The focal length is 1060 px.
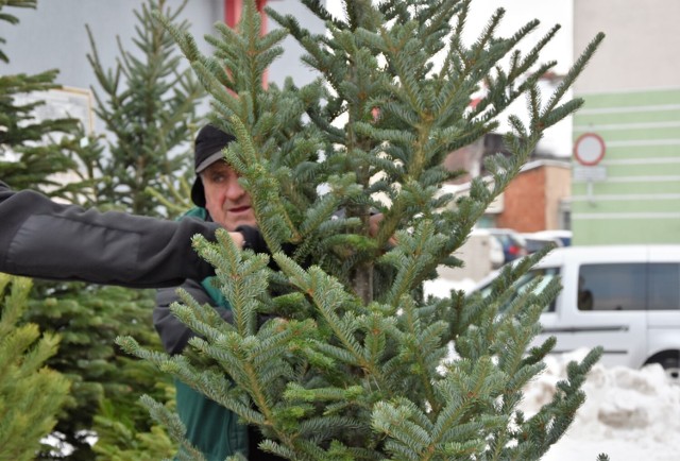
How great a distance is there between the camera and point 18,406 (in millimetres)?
3277

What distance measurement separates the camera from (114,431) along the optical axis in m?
4.85

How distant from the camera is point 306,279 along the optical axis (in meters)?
1.81

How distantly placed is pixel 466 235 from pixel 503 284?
0.20 metres

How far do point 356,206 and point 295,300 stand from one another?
1.11ft

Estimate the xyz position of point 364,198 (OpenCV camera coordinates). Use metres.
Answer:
(0.05, -0.06, 2.12)

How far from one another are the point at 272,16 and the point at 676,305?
10.1 metres

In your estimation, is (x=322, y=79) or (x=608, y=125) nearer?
(x=322, y=79)

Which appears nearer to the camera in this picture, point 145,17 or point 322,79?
point 322,79

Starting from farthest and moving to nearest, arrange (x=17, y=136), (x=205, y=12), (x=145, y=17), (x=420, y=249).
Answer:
1. (x=205, y=12)
2. (x=145, y=17)
3. (x=17, y=136)
4. (x=420, y=249)

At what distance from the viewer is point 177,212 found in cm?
574

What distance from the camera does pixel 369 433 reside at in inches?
79.5

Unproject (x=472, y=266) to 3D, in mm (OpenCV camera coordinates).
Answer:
(3042, 818, 24344)

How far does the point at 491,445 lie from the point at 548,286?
446 millimetres

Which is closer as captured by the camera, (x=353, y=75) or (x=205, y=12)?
(x=353, y=75)

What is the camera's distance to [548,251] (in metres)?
2.25

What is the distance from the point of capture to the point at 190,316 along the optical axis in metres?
1.83

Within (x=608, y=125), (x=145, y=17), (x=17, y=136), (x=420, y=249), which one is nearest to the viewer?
(x=420, y=249)

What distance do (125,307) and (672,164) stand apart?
13.7 m

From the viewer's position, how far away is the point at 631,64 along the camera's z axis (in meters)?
17.4

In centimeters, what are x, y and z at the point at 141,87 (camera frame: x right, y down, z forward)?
(-119, -86, 638)

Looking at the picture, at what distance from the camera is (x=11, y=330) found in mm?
3422

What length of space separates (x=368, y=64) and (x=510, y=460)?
814 mm
